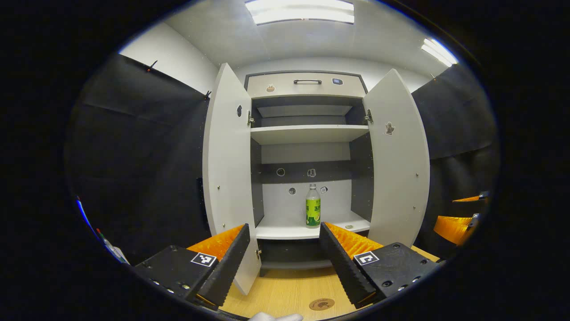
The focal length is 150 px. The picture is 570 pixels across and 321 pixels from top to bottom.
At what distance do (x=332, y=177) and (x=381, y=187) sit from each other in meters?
0.330

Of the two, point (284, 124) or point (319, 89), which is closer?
point (319, 89)

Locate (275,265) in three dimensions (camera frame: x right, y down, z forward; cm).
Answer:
(-5.3, 50.6, 47.5)

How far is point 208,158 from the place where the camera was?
22.6cm

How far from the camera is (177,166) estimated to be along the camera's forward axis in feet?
2.440

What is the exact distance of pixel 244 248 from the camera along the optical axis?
0.398 feet

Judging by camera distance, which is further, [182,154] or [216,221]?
[182,154]

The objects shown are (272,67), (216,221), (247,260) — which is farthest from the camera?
(272,67)

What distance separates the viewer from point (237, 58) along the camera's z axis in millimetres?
1429

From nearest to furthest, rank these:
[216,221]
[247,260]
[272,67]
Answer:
1. [216,221]
2. [247,260]
3. [272,67]

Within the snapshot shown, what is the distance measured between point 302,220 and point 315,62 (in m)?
2.190

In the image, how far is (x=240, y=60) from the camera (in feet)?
4.877

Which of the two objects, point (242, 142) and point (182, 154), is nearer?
point (242, 142)

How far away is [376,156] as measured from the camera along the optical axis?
45.7 cm

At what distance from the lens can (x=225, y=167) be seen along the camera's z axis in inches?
11.59

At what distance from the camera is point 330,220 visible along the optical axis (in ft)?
2.050

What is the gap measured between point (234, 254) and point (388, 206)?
46.7cm

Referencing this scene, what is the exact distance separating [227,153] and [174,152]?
73.2 centimetres

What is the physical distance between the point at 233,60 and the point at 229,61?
60 millimetres

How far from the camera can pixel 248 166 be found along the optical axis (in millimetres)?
452

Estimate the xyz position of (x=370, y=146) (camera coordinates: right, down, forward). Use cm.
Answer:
(33.0, -7.6, 50.6)

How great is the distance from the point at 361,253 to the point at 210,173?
25.5 centimetres

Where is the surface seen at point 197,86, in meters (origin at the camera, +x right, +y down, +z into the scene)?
(-1.022, -0.976, 1.151)
